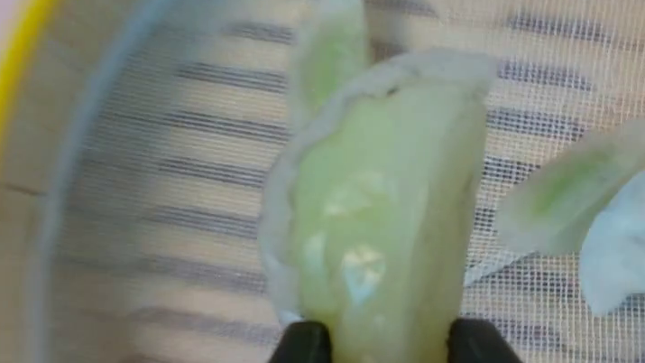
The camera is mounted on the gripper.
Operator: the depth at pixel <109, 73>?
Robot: 22.2 centimetres
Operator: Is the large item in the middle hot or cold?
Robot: I can't tell its temperature from the photo.
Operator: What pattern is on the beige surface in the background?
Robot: Dark grey stripes
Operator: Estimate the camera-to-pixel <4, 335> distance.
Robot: 20.6 centimetres
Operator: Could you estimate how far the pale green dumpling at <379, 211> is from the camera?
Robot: 10.5 centimetres
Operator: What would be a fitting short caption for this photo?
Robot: Pale green dumpling near a gripper
